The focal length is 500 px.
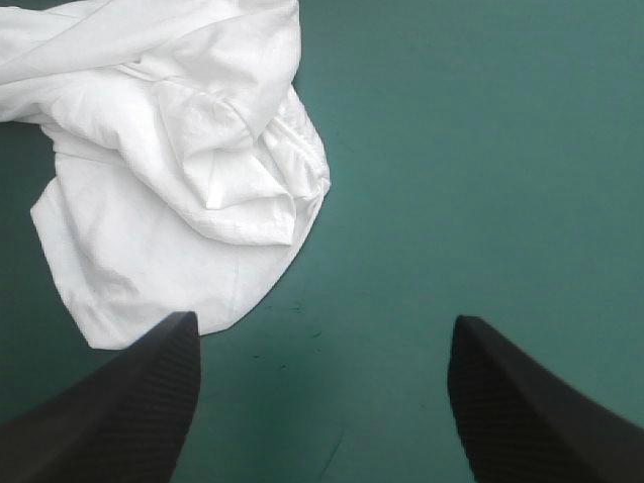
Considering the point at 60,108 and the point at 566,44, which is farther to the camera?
the point at 566,44

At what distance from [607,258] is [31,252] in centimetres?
42.3

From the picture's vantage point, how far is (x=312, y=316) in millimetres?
360

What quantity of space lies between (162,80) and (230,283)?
6.24 inches

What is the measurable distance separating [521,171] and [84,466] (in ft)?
1.29

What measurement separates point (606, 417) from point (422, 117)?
348 mm

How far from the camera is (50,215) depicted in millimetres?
350

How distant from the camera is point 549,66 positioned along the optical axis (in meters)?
0.42

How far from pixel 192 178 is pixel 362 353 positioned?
0.17 metres

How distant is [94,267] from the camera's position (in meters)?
0.34

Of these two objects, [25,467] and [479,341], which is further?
[479,341]

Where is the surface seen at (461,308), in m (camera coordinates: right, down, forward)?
(0.103, 0.049, 0.372)

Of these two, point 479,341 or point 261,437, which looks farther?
point 261,437

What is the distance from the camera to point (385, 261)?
0.37 metres

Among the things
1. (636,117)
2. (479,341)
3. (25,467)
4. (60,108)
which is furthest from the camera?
(636,117)

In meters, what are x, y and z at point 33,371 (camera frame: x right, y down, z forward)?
(-0.188, 0.085, 0.333)

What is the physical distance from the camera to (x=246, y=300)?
1.159 ft

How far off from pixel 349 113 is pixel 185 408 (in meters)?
0.32

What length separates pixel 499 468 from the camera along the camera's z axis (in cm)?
9.6

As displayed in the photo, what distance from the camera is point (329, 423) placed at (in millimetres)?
347

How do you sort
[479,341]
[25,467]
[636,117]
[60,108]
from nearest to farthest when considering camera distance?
[25,467]
[479,341]
[60,108]
[636,117]

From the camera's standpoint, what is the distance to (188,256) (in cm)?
35.3

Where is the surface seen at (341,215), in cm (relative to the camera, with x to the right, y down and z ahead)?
(1.5, -2.0, 37.7)
